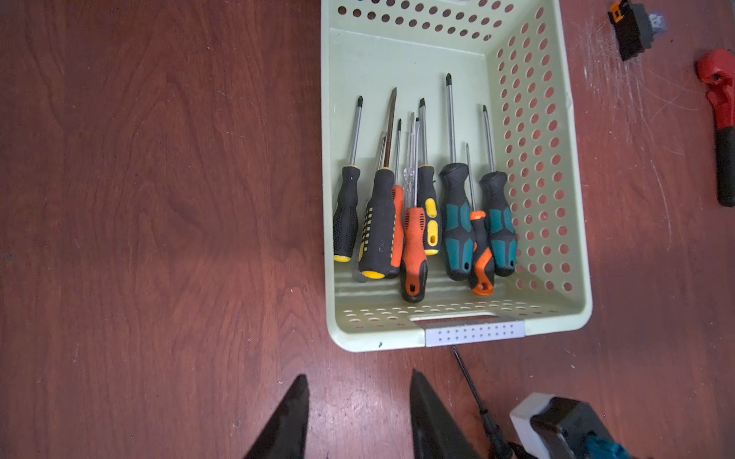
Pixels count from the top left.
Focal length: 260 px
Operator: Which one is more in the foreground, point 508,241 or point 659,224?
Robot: point 508,241
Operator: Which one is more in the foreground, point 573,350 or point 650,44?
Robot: point 573,350
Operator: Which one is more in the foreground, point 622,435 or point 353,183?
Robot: point 353,183
